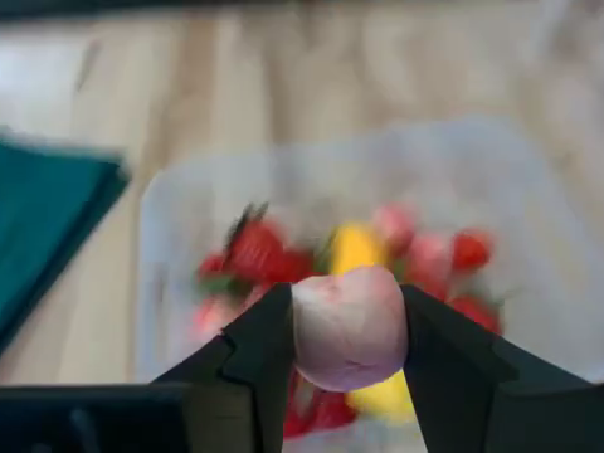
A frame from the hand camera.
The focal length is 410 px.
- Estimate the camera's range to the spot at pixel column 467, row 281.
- 0.253 meters
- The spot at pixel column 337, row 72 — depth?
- 0.377 meters
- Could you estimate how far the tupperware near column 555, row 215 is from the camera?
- 0.278 meters
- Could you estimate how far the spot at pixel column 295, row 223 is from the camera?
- 0.284 meters
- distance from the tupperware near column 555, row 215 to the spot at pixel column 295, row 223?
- 0.181 meters
